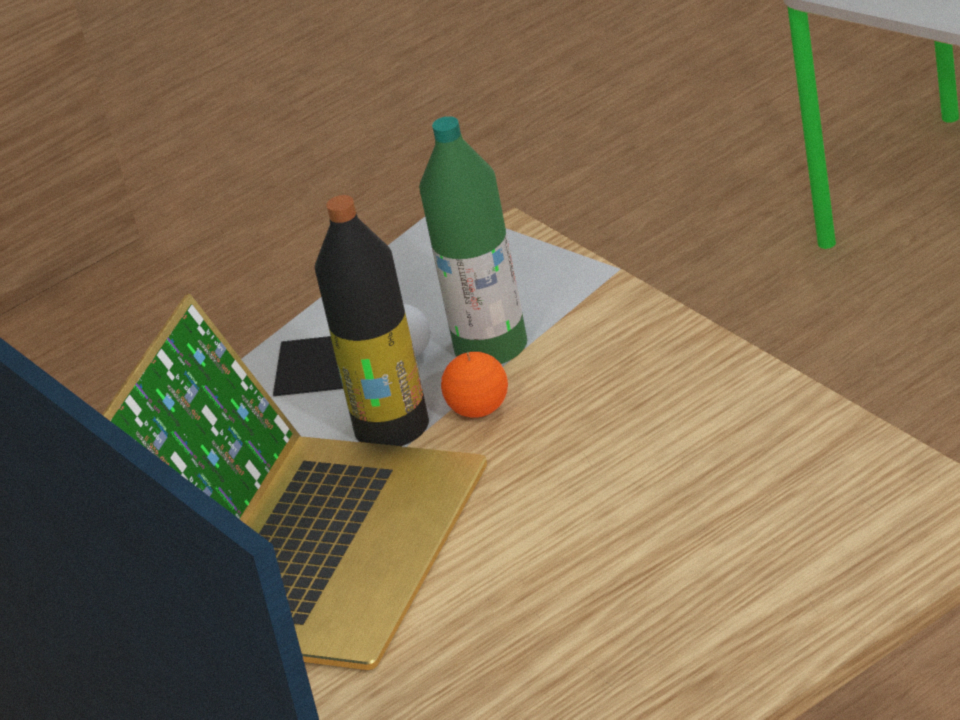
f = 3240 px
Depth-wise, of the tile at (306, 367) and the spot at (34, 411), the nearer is the spot at (34, 411).
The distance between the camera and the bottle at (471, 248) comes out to 3.68 metres.
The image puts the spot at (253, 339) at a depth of 5.05 metres.
